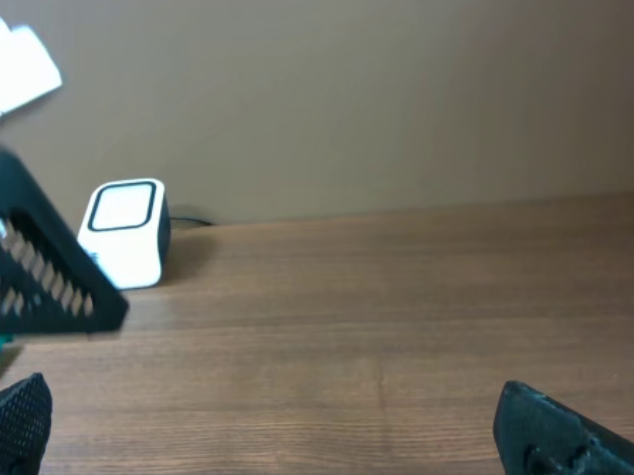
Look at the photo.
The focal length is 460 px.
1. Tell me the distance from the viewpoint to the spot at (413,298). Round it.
18 inches
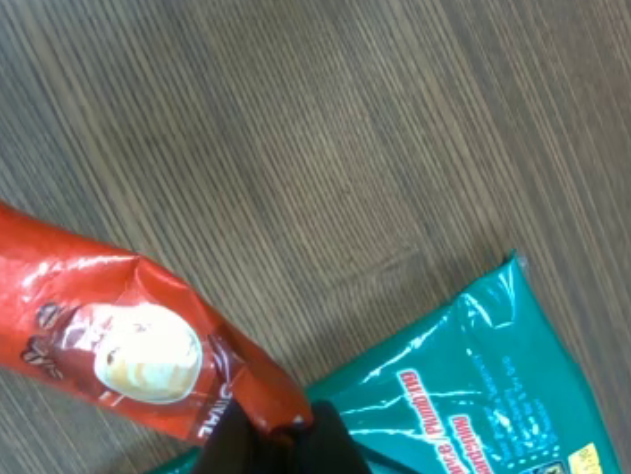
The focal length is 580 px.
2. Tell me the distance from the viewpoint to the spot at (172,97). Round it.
8 inches
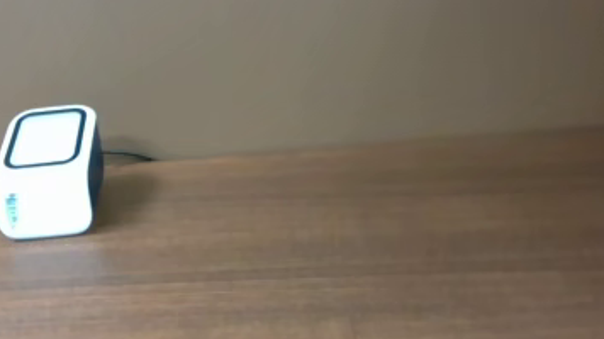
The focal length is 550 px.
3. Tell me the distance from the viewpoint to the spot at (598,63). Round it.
25 inches
